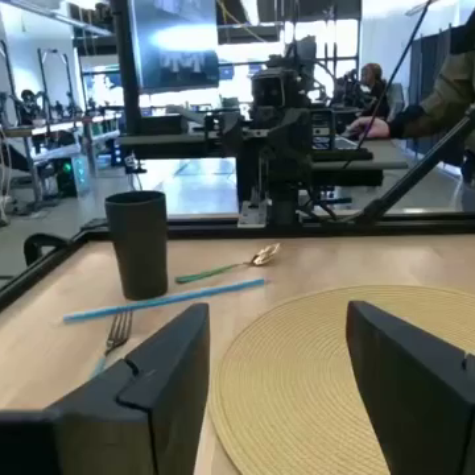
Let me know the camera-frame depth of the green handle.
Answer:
60.7 centimeters.
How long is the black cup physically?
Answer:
14.0 centimeters.
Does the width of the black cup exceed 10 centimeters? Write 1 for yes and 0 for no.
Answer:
0
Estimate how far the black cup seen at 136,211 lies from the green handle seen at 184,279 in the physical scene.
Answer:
13.9 centimeters.
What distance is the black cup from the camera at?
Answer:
50.9 centimeters.
